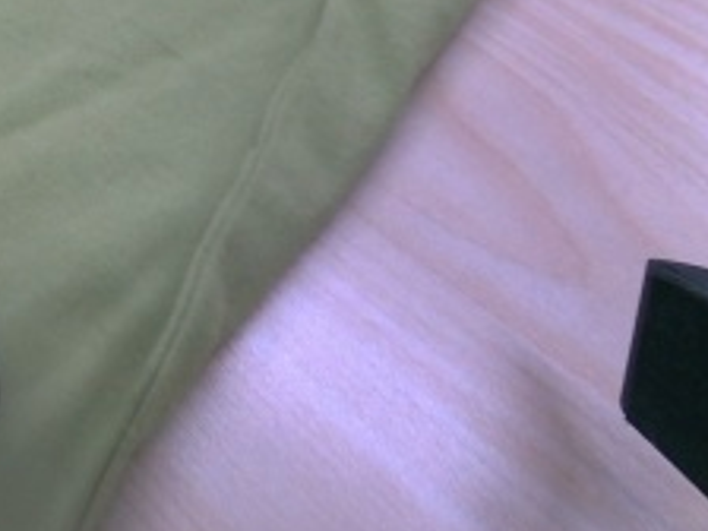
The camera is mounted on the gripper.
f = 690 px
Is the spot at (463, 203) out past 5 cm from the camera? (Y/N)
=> Y
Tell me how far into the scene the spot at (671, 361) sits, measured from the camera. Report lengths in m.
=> 0.088 m
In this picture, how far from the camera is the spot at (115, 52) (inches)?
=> 5.3 in
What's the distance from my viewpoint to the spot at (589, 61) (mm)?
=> 151 mm
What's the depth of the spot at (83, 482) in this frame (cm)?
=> 9.9 cm
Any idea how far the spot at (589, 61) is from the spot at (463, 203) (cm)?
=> 4.6 cm
